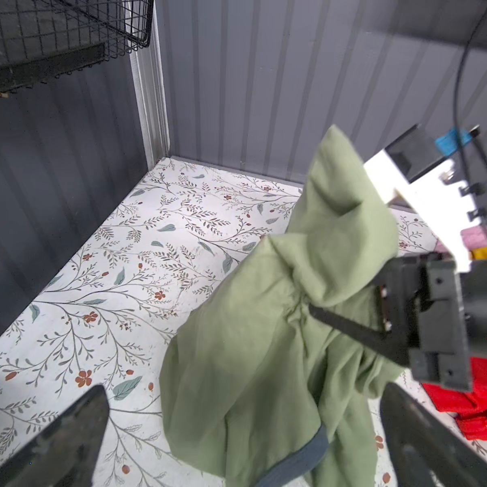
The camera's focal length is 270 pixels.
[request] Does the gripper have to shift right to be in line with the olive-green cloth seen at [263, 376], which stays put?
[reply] Yep
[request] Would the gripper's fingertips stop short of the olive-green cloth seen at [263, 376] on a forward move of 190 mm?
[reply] Nope
